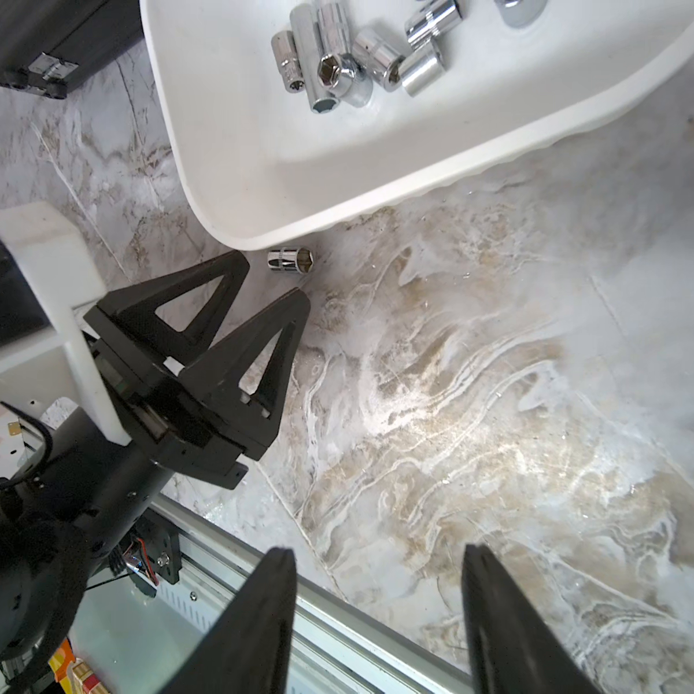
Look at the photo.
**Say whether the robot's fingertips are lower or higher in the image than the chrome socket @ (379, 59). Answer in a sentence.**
The robot's fingertips are lower in the image.

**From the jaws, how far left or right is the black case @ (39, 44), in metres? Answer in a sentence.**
Lining my fingers up with the black case @ (39, 44) takes a sideways move of 0.253 metres left.

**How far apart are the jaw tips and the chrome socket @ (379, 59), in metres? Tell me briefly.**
The chrome socket @ (379, 59) sits 0.211 metres from the gripper's fingertips.

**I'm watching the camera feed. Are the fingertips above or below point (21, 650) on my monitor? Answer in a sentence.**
The fingertips appear above point (21, 650) in the image.

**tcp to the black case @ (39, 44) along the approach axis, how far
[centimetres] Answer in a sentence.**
The axial distance from the jaws to the black case @ (39, 44) is 28.2 centimetres.

